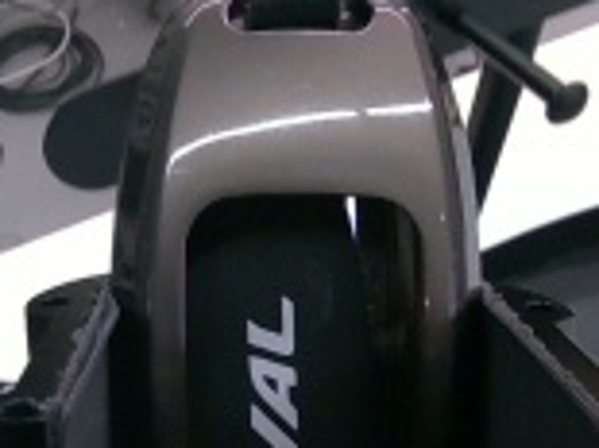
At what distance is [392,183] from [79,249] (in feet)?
1.15

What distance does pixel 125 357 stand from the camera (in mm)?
82

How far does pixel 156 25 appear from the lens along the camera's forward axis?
5.281 feet

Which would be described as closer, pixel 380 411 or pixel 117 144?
pixel 380 411

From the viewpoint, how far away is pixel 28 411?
66 mm

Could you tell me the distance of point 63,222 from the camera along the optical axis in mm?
1315

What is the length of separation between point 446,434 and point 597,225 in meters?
0.30

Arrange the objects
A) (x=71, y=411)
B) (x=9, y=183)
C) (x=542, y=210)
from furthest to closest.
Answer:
1. (x=9, y=183)
2. (x=542, y=210)
3. (x=71, y=411)

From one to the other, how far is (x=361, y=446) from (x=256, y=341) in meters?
0.01

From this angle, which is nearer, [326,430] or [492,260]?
[326,430]

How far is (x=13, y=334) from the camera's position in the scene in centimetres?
37.6

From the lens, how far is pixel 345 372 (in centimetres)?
8.4

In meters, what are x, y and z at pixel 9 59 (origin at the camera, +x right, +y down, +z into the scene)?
(-0.545, -0.307, 1.556)

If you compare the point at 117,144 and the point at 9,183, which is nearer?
the point at 117,144

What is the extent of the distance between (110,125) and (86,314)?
8.8 cm

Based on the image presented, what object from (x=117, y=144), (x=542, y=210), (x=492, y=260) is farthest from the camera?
(x=542, y=210)

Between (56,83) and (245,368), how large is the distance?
4.999 ft

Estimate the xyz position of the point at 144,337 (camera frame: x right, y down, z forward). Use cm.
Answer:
(-1.5, 1.1, 7.9)

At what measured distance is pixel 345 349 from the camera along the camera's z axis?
84 millimetres

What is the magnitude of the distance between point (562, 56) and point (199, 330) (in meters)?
0.45

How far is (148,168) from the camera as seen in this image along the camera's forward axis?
8.0 cm

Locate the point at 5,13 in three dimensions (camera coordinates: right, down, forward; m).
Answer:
(-0.581, -0.414, 1.643)

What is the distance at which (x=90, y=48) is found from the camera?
1.57m
